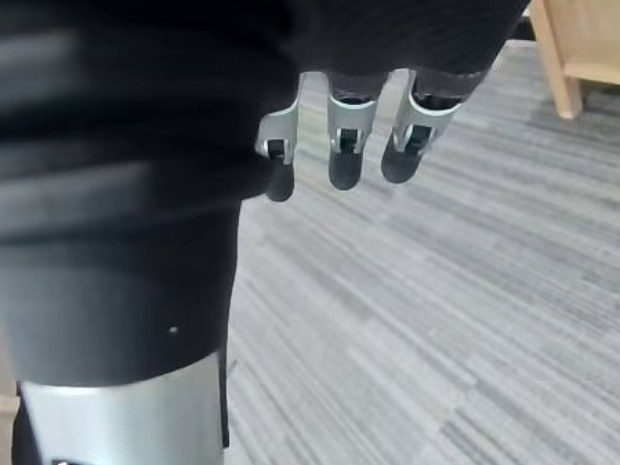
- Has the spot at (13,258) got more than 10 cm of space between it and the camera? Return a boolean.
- False
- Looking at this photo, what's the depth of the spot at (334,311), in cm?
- Approx. 87.2 cm
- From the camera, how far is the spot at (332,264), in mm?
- Approx. 941 mm
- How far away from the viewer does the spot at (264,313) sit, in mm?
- Approx. 994 mm
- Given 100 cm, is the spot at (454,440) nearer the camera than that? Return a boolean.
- True
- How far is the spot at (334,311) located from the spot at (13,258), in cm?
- Approx. 84.5 cm
